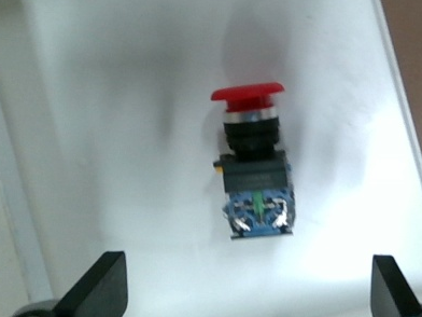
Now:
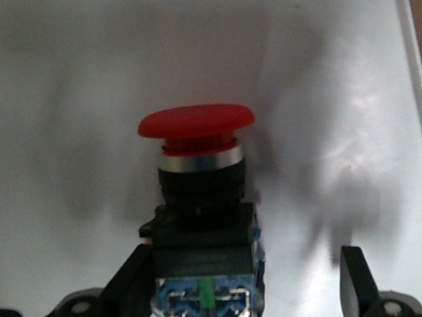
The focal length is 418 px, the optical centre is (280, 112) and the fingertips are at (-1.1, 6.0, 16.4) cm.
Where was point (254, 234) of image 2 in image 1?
[287, 167]
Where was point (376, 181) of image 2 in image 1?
[367, 133]
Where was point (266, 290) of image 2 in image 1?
[296, 207]
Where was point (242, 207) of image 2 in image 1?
[278, 152]
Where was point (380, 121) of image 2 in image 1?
[369, 91]
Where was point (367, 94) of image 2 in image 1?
[359, 74]
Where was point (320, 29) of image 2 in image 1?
[324, 31]
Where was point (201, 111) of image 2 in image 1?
[249, 86]
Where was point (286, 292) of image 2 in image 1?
[310, 213]
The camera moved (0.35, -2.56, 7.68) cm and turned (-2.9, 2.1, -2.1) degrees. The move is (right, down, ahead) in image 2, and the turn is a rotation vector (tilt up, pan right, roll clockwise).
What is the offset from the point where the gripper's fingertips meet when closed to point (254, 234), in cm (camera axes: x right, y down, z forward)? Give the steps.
In image 1: (287, 167)
Lens distortion: small
Without the rotation = (287, 167) rotated by (2.9, -2.1, 2.1) degrees = (270, 146)
Disparity in y = 146 - 234 = -88 px
Pixels from centre = 146 - 112 = 34 px
Depth = (focal length * move down - pixels from centre * move ahead) / disparity = (418 * (-2.56) - 34 * 7.68) / (-88) = (-1070.08 - 261.12) / (-88) = -1331.2 / (-88) = 15.1 cm
Right of the camera = (x - centre x) * depth / focal length = (254 - 280) * 15.1 / 418 = -0.9 cm
Down from the camera = (y - centre y) * depth / focal length = (234 - 112) * 15.1 / 418 = 4.4 cm
Offset = (right, down, depth) - fingertips = (-0.9, 4.4, 15.1) - (-1.1, 6.0, 16.4) = (0.2, -1.6, -1.3) cm
Between the fingers? maybe
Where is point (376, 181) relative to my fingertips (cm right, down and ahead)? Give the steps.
In image 1: (367, 133)
Lens distortion: small
Without the rotation = (367, 133) rotated by (2.9, -2.1, 2.1) degrees = (351, 115)
Disparity in y = 115 - 181 = -66 px
Pixels from centre = 115 - 112 = 3 px
Depth = (focal length * move down - pixels from centre * move ahead) / disparity = (418 * (-2.56) - 3 * 7.68) / (-66) = (-1070.08 - 23.04) / (-66) = -1093.12 / (-66) = 16.6 cm
Right of the camera = (x - centre x) * depth / focal length = (376 - 280) * 16.6 / 418 = 3.8 cm
Down from the camera = (y - centre y) * depth / focal length = (181 - 112) * 16.6 / 418 = 2.7 cm
Offset = (right, down, depth) - fingertips = (3.8, 2.7, 16.6) - (-1.1, 6.0, 16.4) = (4.9, -3.3, 0.2) cm
Between the fingers? no
